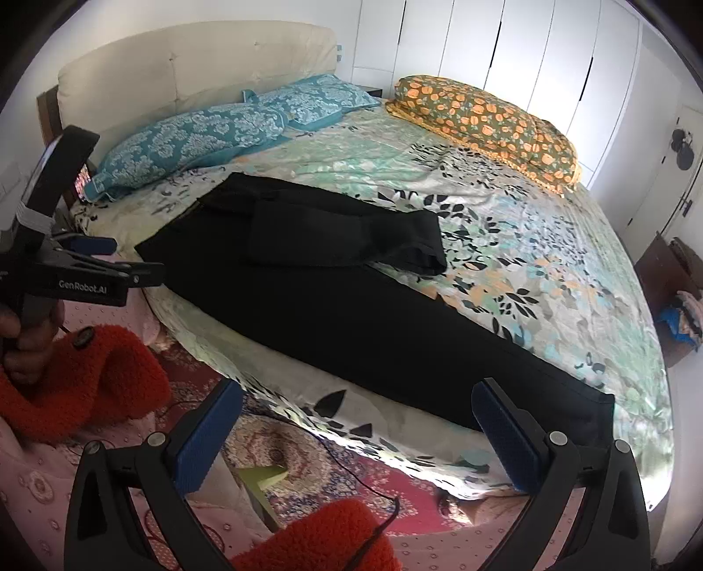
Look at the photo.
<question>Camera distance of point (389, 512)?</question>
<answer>Roughly 53.3 centimetres</answer>
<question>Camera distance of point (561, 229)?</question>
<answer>Roughly 65.0 centimetres</answer>
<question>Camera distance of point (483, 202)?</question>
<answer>Roughly 65.9 centimetres</answer>
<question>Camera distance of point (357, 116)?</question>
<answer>Roughly 107.3 centimetres</answer>
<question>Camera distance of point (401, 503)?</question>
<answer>Roughly 54.8 centimetres</answer>
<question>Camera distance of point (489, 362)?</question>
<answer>Roughly 34.8 centimetres</answer>
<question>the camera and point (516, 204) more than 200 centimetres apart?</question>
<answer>No</answer>
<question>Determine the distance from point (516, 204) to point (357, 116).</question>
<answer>Roughly 85.0 centimetres</answer>
